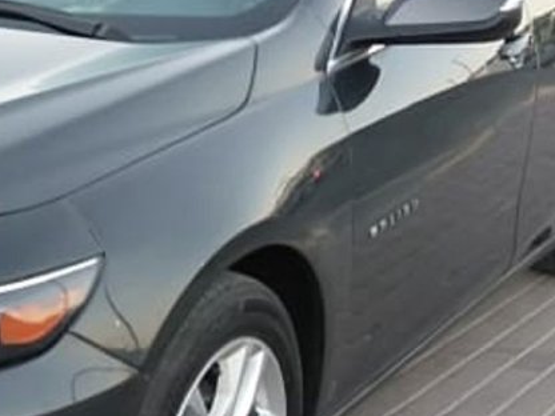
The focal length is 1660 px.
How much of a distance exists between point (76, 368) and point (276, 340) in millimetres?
737

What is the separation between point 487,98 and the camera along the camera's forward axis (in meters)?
4.56

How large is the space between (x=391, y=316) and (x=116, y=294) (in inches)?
51.7

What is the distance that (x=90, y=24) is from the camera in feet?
12.1

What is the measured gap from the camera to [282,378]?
3.52m

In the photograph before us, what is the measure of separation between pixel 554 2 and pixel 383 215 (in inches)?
62.3

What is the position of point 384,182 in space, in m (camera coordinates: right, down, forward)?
(0.24, -0.06, 3.88)

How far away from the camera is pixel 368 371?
13.2 ft

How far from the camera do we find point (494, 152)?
4656 mm

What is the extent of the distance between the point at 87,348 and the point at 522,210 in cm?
247

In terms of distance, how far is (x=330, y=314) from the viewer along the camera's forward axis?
3.69 meters

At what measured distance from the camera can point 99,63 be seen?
3410 millimetres

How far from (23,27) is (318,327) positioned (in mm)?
927

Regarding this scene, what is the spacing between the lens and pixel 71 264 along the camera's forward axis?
111 inches

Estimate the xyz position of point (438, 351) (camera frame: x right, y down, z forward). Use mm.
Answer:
(512, 462, 5444)

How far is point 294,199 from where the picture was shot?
3437mm

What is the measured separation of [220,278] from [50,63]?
0.60 meters

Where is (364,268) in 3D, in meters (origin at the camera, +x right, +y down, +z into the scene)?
(0.20, 0.14, 3.82)
